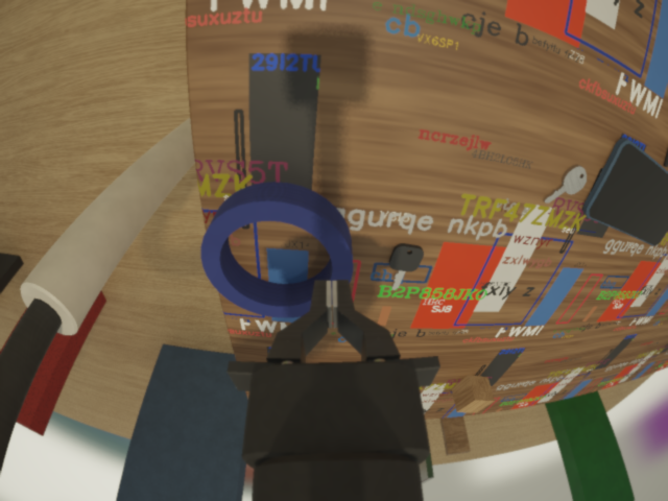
In the gripper's forward direction, the gap from the tips to the key near [569, 183] measures 2.4 inches.
The distance separating the block from the fingertips is 11.3 inches.
The remaining forward travel before the fingers are even with the phone is 2.1 inches.
Lining my fingers up with the roll of tape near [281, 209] takes a sideways move of 1.1 inches left.
From the fingertips, the distance to the key near [404, 261] comes to 3.5 inches.
